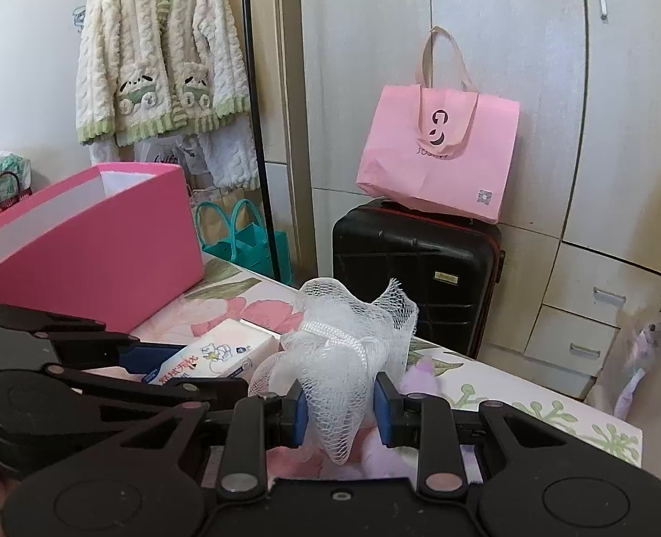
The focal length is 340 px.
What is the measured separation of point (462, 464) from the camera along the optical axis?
58mm

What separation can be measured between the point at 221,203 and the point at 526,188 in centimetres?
91.8

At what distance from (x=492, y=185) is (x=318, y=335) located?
57.4 centimetres

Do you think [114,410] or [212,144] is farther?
[212,144]

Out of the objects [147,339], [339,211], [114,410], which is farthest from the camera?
[339,211]

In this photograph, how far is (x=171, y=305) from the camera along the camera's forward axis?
0.921 ft

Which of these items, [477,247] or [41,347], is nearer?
[41,347]

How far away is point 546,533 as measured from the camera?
3.4 centimetres

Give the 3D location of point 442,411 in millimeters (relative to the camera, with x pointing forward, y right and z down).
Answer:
(84, 30, 38)

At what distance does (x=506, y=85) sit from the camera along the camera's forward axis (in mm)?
602

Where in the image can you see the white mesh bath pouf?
(349, 347)

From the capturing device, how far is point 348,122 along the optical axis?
848 mm

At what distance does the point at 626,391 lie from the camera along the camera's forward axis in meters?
0.542

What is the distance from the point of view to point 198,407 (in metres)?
0.083

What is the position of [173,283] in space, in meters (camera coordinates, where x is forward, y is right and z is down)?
(0.283, -0.137, 0.011)

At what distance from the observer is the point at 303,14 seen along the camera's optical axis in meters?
0.749

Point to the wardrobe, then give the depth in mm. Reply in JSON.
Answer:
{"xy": [498, 67], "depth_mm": 591}

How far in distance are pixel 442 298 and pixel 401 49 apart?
0.577 metres

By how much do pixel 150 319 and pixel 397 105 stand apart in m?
0.654
